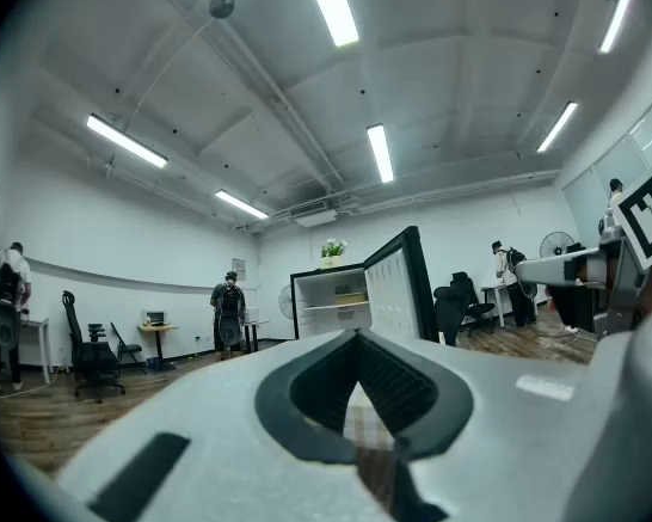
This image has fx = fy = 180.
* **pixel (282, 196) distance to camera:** 160.0 inches
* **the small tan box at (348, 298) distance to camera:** 34.3 inches
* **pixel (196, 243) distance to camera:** 138.0 inches
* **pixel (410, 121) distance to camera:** 88.1 inches
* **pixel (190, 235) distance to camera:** 133.1 inches
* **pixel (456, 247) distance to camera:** 120.9 inches
